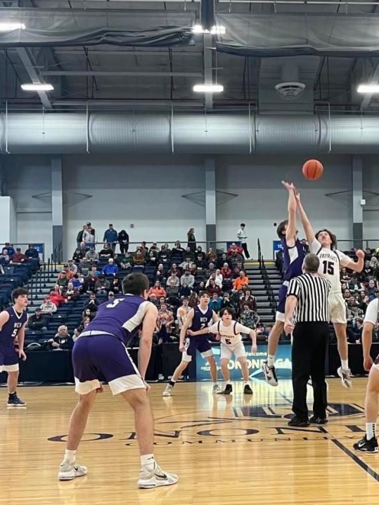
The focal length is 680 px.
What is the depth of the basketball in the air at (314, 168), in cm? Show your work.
Edge pixels: (301, 169), (323, 169)
Real size ≈ 30.4 cm
Apparent size = 323 - 301 = 22 px
Distance from the camera = focal length · real size / apparent size = 680 · 30.4 / 22 = 939.6 cm
